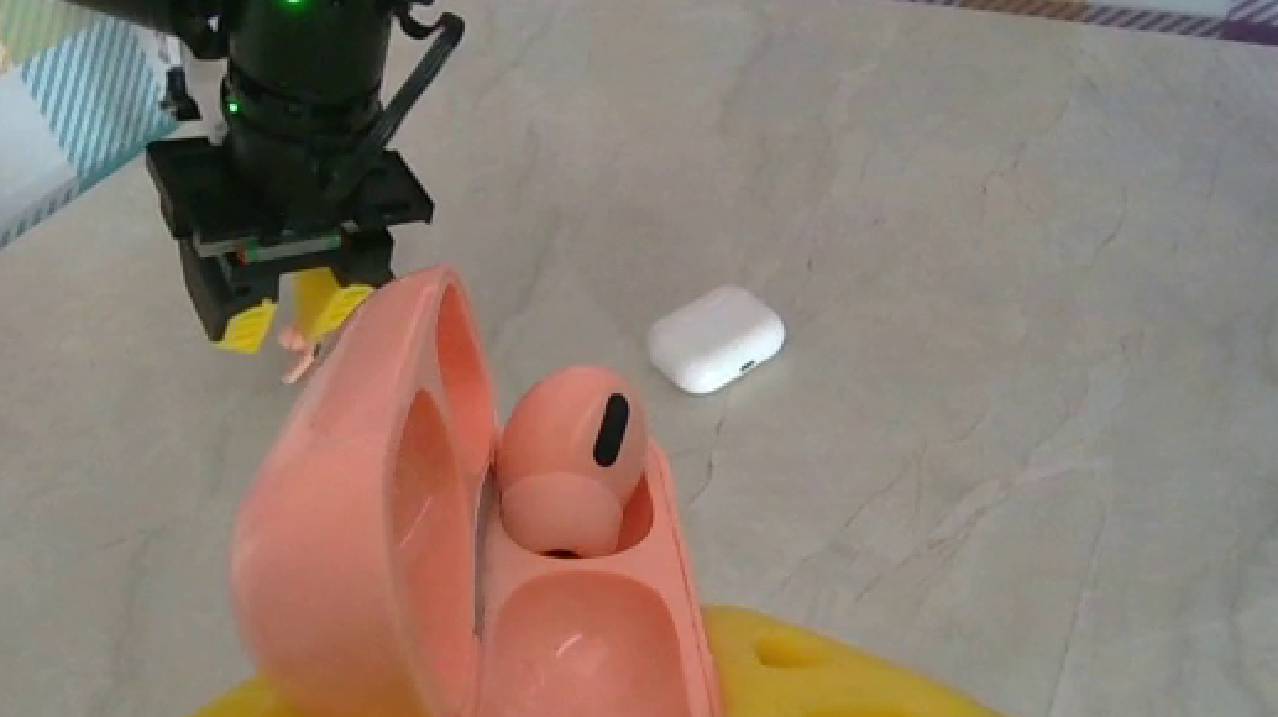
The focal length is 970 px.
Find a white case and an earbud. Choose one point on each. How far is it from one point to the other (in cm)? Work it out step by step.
White case: pixel (725, 335), depth ≈ 43.4 cm
Earbud: pixel (572, 448), depth ≈ 9.4 cm
Gap in the image plane ≈ 6.7 cm
Depth gap = 43.4 - 9.4 = 34.0 cm
Total distance = √(gap in the image plane² + depth gap²) = √(6.7² + 34.0²) = 34.7 cm
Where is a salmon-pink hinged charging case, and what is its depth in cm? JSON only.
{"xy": [577, 713], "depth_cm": 7.4}
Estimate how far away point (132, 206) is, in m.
0.617
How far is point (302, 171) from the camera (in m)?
0.362
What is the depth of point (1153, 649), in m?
0.324
